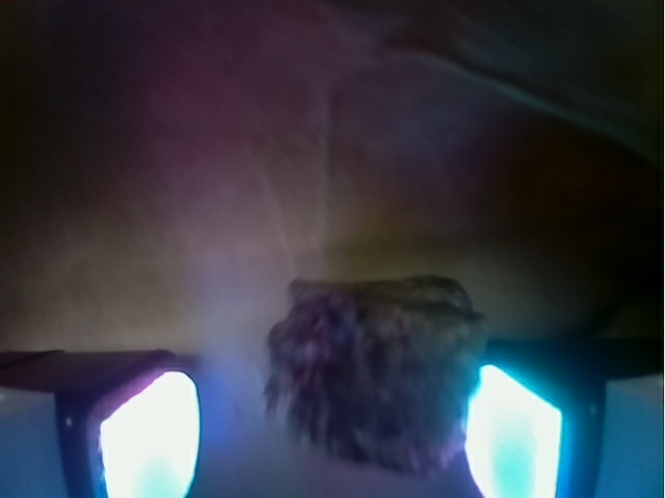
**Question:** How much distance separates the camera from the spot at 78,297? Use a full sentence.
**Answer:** In this image, the depth of the spot at 78,297 is roughly 115 mm.

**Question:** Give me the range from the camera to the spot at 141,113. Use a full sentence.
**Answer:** Along the camera's viewing axis, the spot at 141,113 is 114 mm out.

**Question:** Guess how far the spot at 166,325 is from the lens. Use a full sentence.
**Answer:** The estimated depth of the spot at 166,325 from the camera is 113 mm.

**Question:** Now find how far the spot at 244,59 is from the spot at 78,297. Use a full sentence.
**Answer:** As the crow flies, the spot at 78,297 to the spot at 244,59 is 99 mm.

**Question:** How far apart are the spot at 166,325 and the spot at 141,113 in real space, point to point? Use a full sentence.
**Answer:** The 3D distance between the spot at 166,325 and the spot at 141,113 comes to 73 mm.

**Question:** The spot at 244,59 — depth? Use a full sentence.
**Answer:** The distance between the lens and the spot at 244,59 is 112 mm.

